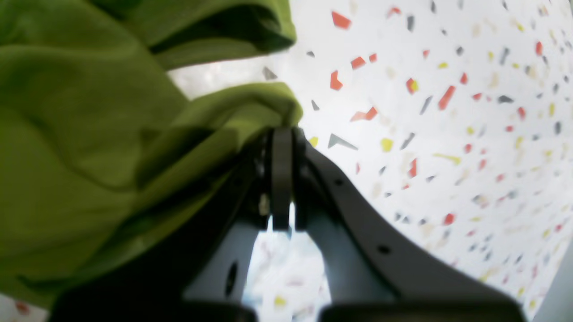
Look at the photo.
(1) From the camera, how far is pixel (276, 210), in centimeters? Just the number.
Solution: 9.4
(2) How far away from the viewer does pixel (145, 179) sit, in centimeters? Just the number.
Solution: 11.9
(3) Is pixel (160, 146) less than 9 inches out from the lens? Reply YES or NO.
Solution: YES
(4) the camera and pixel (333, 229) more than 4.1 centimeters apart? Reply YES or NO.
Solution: YES
